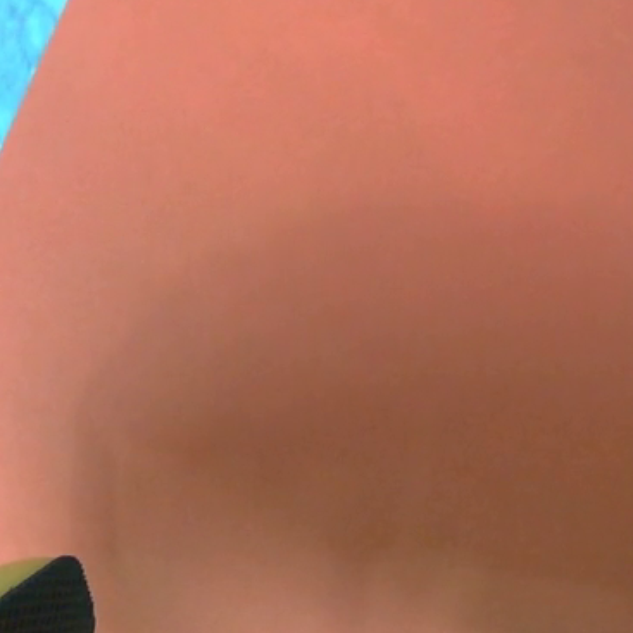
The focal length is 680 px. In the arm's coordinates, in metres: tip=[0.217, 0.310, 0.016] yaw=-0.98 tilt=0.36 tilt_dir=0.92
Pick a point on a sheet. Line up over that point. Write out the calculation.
Sheet: pixel (421, 313)
Where the gripper would land: (417, 568)
Error right in the image ≈ 0.001 m
Error up in the image ≈ 0.038 m
Image right, in the arm's axes = (cos(yaw), sin(yaw)) = (cos(-0.98), sin(-0.98)) = (0.557, -0.830)
Image up, in the arm's axes = (-sin(yaw), cos(yaw)) = (0.830, 0.557)
Move = error right × image right + error up × image up = 0.001 × (0.557, -0.830) + 0.038 × (0.830, 0.557) = (0.032, 0.020) m
New position = tip + move = (0.217, 0.310) + (0.032, 0.020) = (0.249, 0.330) m
Length of the move = √(0.032² + 0.020²) = 0.038 m
Lined up to begin with (within 0.02 m)? 0.038 ≥ 0.02, so no
